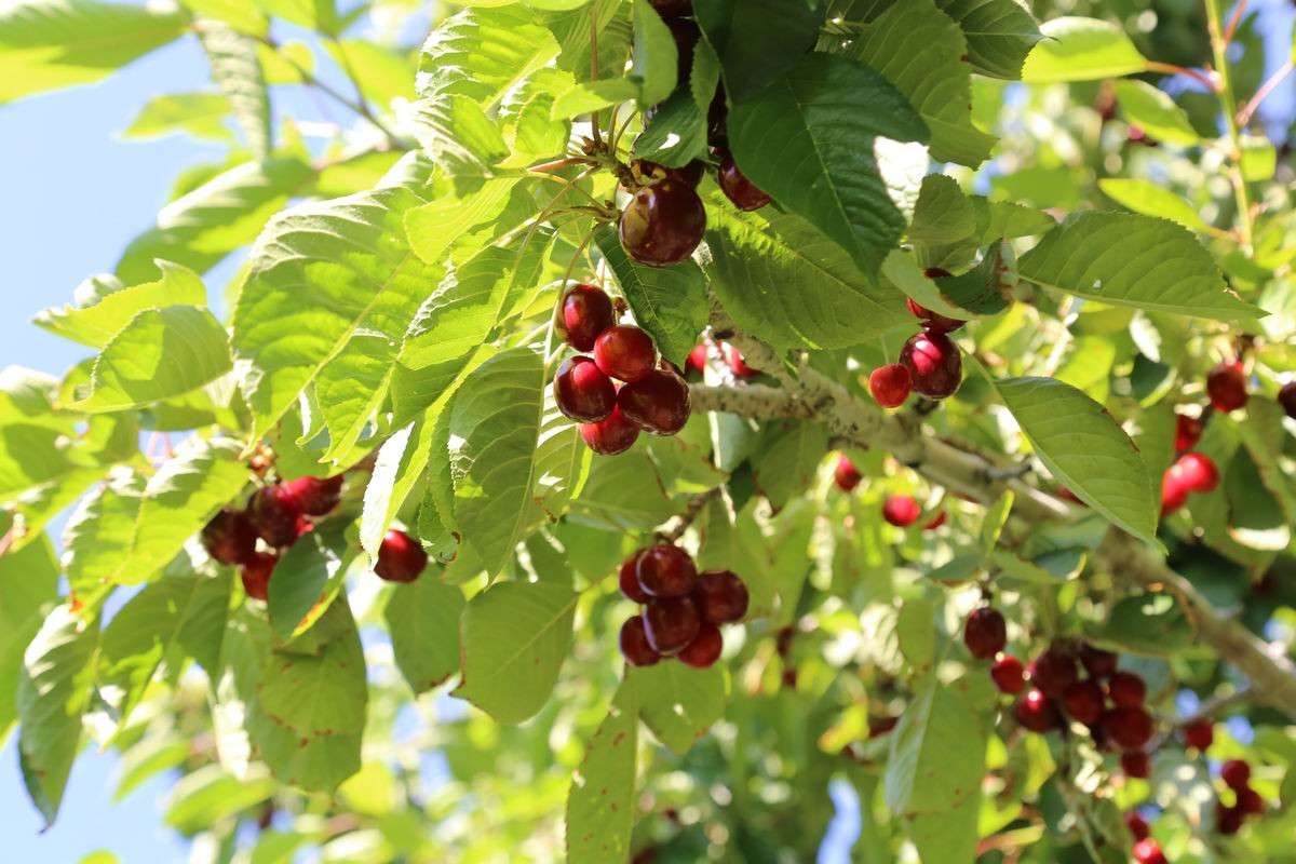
1. Camera distance of the green leaf located at (1134, 267) in mm?
501 millimeters.
2. Could you estimate how far the cherry located at (662, 223) is from the camera in mm?
456 millimeters.
3. How far is the spot at (202, 365) from where the picture was taken in mm?
588 millimeters.
